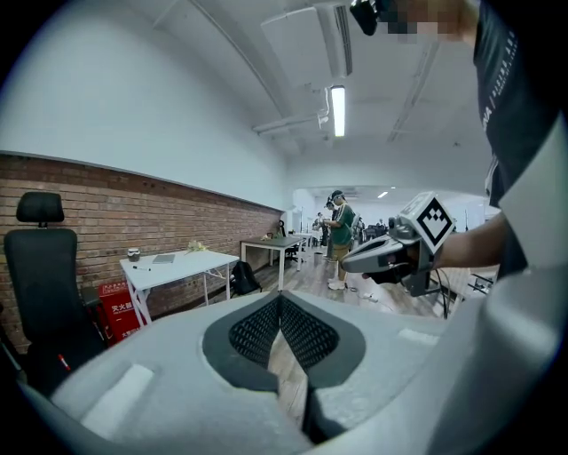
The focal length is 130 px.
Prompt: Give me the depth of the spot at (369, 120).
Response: 6.9 feet

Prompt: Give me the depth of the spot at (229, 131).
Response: 5.4 feet

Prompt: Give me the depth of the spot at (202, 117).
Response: 3.9 feet

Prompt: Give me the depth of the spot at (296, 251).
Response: 12.2 feet

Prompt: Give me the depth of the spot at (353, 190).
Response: 13.3 feet

